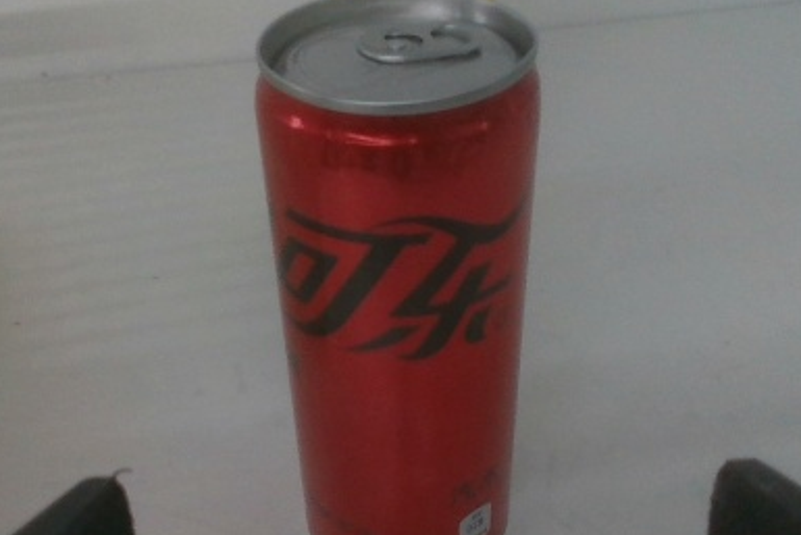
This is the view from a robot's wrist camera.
side offset the red can at column 398, row 290	Left by 2 millimetres.
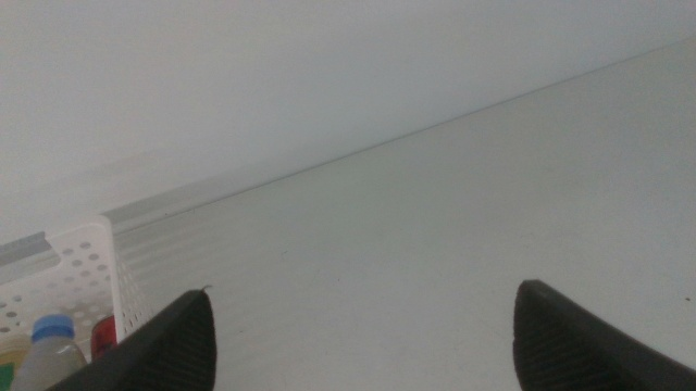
side offset the red can at column 103, row 336	Left by 239 millimetres.
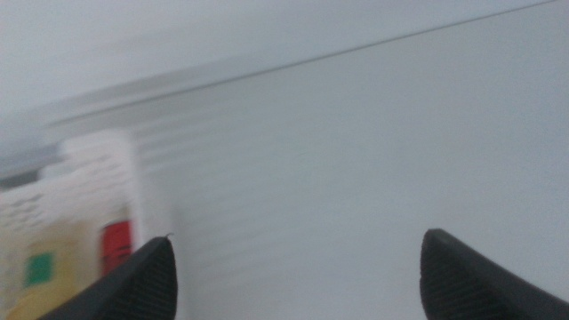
side offset the red can at column 116, row 246	Left by 165 millimetres.
